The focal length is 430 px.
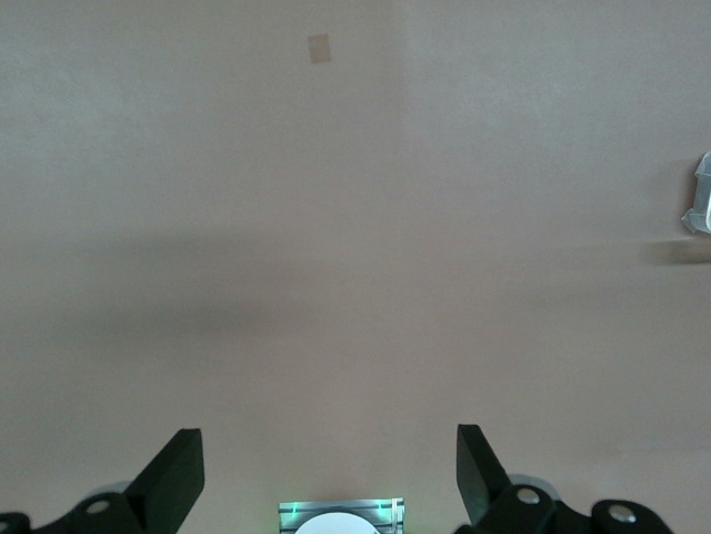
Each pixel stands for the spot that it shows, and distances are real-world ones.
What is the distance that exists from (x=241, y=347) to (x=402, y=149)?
0.34m

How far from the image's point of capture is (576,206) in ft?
1.83

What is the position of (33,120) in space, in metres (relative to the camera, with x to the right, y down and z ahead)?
(-0.384, -0.178, 0.504)

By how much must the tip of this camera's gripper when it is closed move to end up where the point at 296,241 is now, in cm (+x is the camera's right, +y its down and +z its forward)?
(-7.1, -10.1, 39.0)

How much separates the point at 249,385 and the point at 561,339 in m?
0.45

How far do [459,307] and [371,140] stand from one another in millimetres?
249

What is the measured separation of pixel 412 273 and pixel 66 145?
1.491ft

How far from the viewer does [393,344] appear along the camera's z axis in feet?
1.97

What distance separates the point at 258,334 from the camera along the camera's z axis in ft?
1.93

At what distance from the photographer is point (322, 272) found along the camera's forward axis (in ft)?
1.86

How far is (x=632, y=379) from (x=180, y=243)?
2.185 ft

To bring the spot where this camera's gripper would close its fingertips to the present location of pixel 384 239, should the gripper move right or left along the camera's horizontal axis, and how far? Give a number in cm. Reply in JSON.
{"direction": "right", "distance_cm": 4.4}

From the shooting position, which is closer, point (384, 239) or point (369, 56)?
point (369, 56)

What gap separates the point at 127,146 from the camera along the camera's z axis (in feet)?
1.69

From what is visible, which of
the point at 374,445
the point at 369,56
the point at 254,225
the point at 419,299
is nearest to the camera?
the point at 369,56

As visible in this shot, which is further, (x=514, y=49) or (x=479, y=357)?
(x=479, y=357)

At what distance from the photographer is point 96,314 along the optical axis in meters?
0.57

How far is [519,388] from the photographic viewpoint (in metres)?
0.62

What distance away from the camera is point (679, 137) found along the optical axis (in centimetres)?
53.7

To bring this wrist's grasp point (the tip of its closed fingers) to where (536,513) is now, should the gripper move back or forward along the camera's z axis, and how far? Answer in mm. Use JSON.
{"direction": "back", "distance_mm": 67}

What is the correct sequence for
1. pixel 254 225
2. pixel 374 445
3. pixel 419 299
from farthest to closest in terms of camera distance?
pixel 374 445, pixel 419 299, pixel 254 225

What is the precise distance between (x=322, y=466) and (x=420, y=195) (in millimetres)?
426

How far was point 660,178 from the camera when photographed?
1.806ft

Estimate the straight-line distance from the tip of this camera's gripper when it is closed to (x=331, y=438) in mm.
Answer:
508

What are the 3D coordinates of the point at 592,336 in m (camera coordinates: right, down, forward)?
(0.332, 0.092, 0.608)

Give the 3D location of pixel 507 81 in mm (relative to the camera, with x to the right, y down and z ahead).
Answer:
(177, -227, 512)

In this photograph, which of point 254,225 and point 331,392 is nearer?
point 254,225
